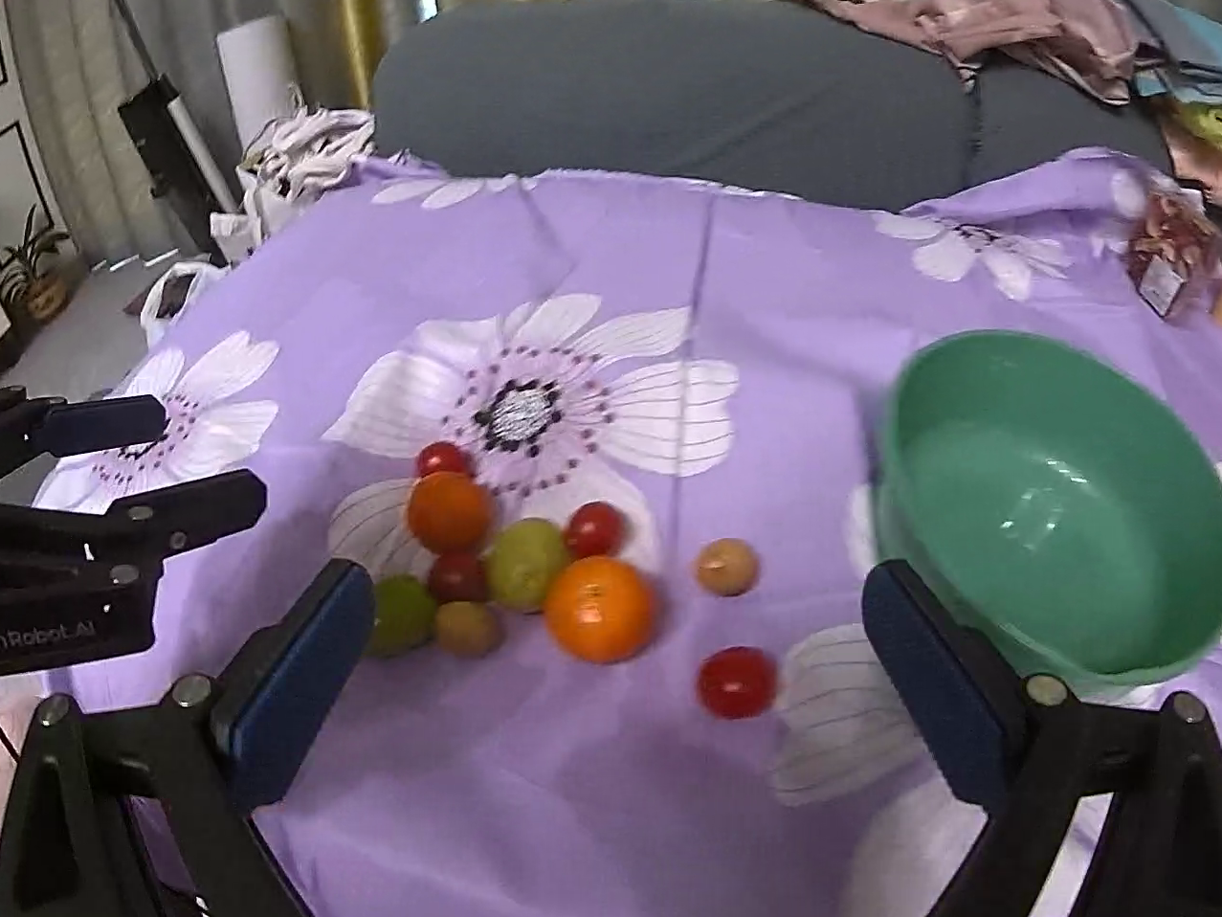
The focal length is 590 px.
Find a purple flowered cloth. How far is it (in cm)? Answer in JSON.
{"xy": [585, 309], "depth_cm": 40.1}
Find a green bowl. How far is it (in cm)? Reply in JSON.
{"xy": [1053, 499], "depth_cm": 26.8}
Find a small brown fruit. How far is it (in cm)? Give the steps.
Pixel: (725, 568)
Opposite edges: (693, 567), (760, 567)
Size in the image = 760 - 693 = 67 px
True size ≈ 3.0 cm
Depth = focal length * true size / size in the image = 590 * 3.0 / 67 = 26.4 cm
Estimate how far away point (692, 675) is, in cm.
22.3
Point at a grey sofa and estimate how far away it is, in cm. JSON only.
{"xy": [719, 89], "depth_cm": 57.7}
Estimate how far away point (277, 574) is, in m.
0.241
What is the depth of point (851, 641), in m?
0.203
